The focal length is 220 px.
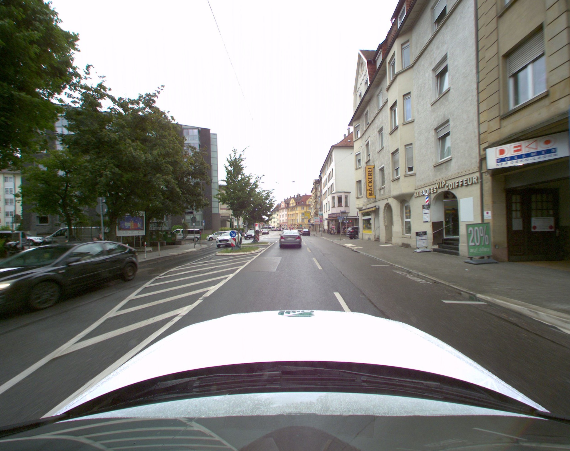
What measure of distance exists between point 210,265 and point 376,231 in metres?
16.1

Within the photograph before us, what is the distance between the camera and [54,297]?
207 inches

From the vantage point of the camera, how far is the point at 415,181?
1324 cm

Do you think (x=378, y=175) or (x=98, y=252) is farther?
(x=378, y=175)

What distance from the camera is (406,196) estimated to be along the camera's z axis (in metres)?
13.8

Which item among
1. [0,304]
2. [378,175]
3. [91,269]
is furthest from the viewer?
[378,175]

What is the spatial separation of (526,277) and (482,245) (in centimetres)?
261

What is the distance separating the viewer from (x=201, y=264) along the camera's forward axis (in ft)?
33.0

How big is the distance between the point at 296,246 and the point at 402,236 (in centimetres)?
787

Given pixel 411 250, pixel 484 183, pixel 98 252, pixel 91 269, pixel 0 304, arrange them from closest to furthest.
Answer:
pixel 0 304, pixel 91 269, pixel 98 252, pixel 484 183, pixel 411 250

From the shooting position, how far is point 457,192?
9867 millimetres

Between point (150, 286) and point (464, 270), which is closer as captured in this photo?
point (150, 286)

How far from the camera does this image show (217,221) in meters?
47.0

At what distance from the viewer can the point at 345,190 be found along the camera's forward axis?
39599 mm

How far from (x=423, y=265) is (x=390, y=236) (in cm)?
1021

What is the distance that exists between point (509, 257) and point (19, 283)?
14.6 m

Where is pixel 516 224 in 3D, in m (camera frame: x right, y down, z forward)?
(8.81, -0.05, 8.11)

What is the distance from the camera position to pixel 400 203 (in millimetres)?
15341

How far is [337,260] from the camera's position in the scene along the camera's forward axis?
10.3 meters

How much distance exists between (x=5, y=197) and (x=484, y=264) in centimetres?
9826

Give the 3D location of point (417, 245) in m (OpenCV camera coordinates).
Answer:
(7.36, 1.13, 12.05)

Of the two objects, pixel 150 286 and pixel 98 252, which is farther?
pixel 98 252

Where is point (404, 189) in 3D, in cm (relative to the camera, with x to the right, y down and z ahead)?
(759, -223, 1373)
